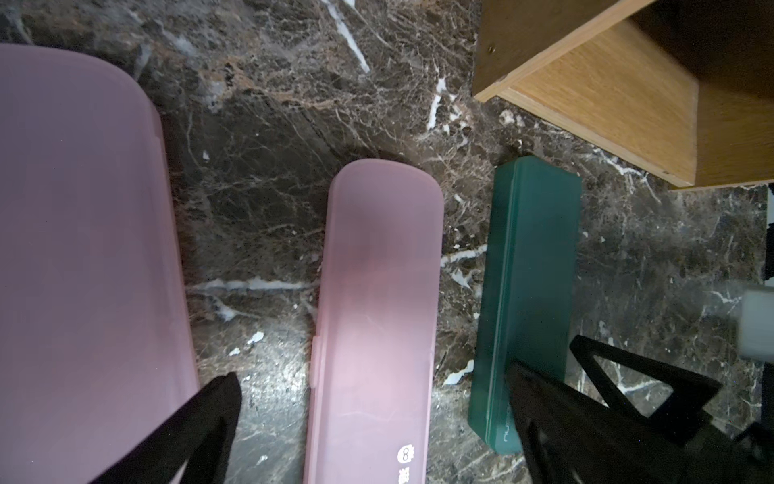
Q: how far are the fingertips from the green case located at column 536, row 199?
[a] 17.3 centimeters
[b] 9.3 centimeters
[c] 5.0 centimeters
[a]

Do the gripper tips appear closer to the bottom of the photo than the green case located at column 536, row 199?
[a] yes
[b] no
[a]

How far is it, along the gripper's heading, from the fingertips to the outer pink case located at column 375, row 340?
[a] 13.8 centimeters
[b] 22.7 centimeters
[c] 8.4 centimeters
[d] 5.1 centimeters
[d]

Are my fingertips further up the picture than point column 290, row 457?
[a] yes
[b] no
[a]

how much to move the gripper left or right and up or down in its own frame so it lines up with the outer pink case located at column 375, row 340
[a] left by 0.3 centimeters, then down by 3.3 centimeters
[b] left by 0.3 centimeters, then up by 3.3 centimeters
[a]

